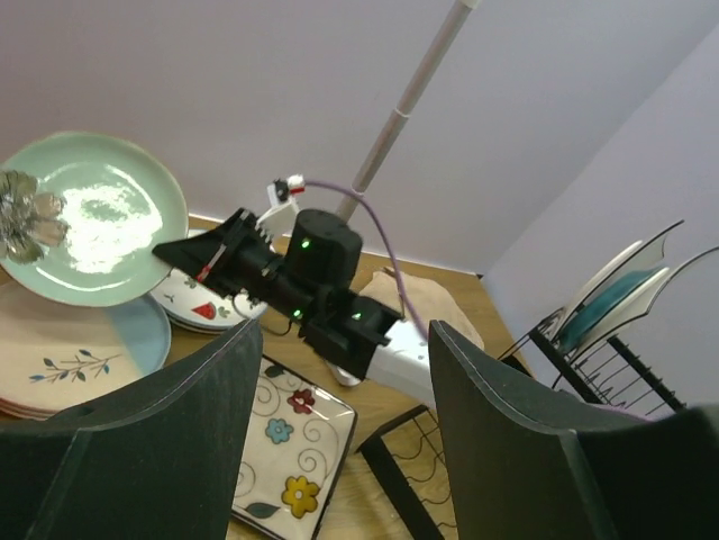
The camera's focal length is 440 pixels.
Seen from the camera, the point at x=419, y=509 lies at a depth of 53.6 centimetres.
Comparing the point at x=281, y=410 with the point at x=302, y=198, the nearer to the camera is the point at x=281, y=410.
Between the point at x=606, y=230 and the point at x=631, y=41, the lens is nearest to the point at x=631, y=41.
